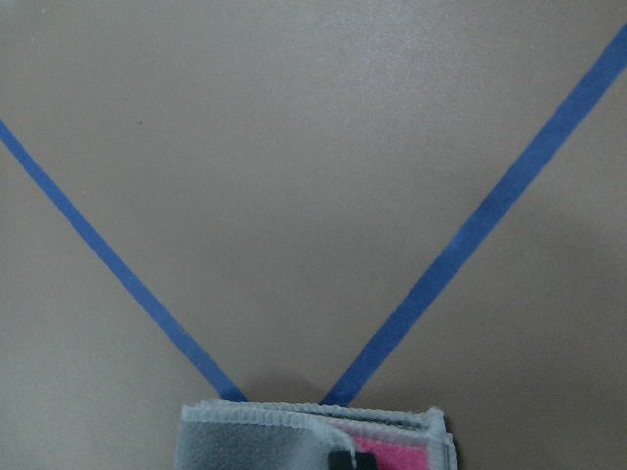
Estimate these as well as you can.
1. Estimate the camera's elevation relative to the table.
198 millimetres
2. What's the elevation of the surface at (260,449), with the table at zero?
21 millimetres
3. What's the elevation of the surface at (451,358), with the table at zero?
0 millimetres
